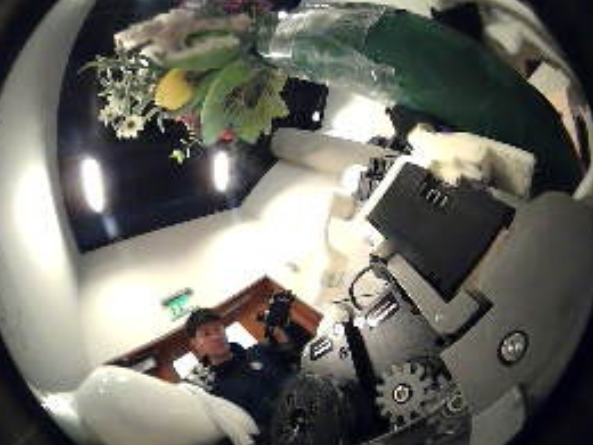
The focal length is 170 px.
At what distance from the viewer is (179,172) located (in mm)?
1866

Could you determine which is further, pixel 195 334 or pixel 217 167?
pixel 217 167

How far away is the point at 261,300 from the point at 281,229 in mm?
995

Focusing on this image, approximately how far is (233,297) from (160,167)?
1712 mm

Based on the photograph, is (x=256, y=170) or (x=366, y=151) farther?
(x=256, y=170)

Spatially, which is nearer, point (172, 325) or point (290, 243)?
point (172, 325)

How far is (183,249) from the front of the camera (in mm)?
1742

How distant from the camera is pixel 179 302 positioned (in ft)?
4.17

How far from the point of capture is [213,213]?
2.47 meters

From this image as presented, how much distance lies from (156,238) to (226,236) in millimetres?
904

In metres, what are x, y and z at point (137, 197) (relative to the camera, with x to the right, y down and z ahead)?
(-1.859, -0.262, 1.536)

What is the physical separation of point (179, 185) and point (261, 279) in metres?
1.58

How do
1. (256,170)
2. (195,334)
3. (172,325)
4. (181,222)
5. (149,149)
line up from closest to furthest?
(195,334) → (172,325) → (149,149) → (181,222) → (256,170)

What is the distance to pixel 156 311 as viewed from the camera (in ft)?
3.66

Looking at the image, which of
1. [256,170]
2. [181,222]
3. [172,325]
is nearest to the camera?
[172,325]

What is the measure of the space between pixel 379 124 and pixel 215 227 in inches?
147.36

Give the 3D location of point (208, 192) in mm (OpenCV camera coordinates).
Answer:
(-1282, -421, 2319)

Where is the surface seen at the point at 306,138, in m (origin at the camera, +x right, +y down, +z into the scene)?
(0.173, -1.364, 2.603)

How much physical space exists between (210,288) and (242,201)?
5.459 feet

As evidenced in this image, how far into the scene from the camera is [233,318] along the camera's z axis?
1.41 metres

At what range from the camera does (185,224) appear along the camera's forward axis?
2.07 m

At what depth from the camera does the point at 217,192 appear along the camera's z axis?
8.026ft

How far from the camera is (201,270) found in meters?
1.62
